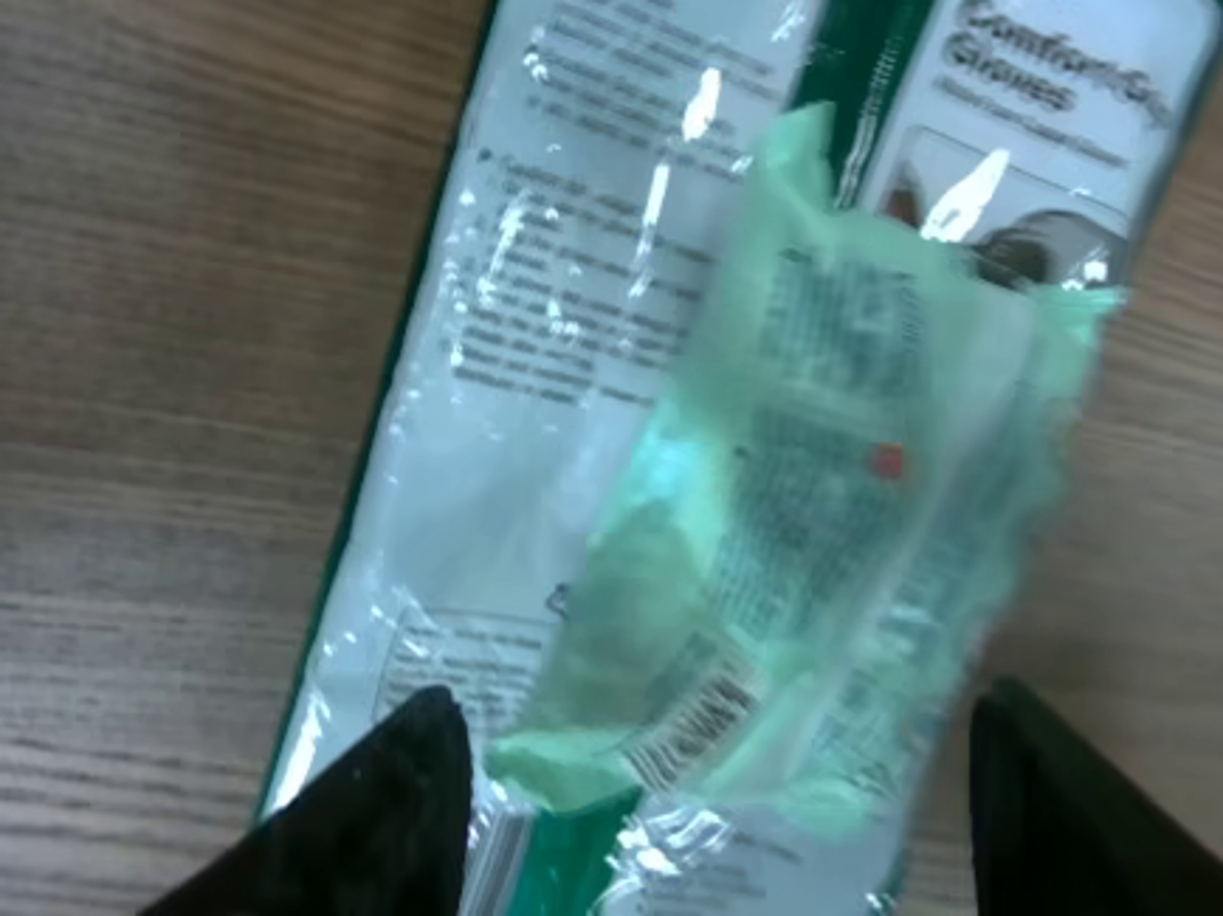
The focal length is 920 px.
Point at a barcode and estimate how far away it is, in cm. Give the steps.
Position in the image: (717, 706)
Edges: (640, 776), (744, 686)
Span in the image = √((744 − 640)² + (776 − 686)²) = 138 px
Real span ≈ 2.2 cm
Depth = focal length × real span / span in the image = 920 × 2.2 / 138 = 14.7 cm
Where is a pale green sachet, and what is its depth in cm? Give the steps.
Position in the image: (793, 590)
Edges: (693, 798), (942, 243)
Span in the image = √((942 − 693)² + (798 − 243)²) = 608 px
Real span ≈ 9.9 cm
Depth = focal length × real span / span in the image = 920 × 9.9 / 608 = 15.0 cm
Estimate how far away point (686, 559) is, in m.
0.153
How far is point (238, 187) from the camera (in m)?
0.154
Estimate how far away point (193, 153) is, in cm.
15.1
